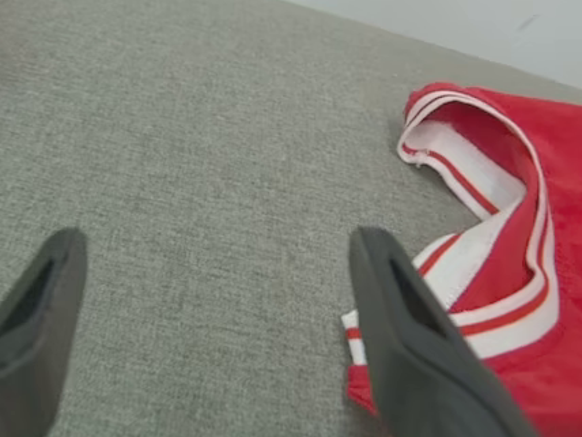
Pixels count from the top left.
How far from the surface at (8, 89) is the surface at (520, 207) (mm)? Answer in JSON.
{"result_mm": 192}
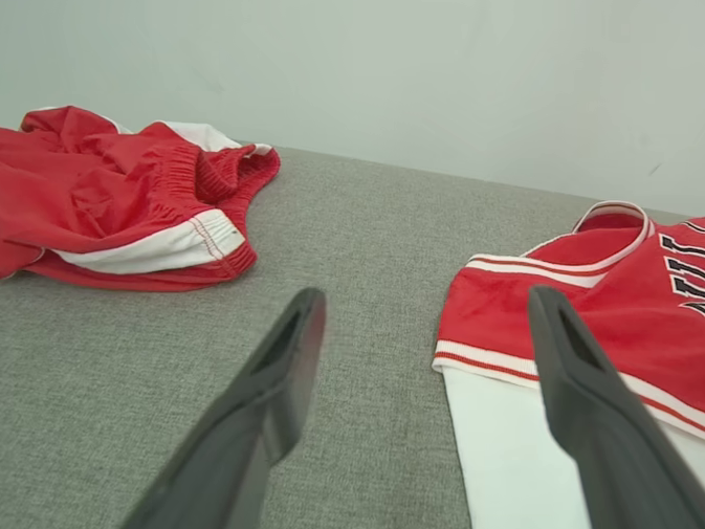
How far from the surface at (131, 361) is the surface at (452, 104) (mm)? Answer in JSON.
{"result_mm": 480}
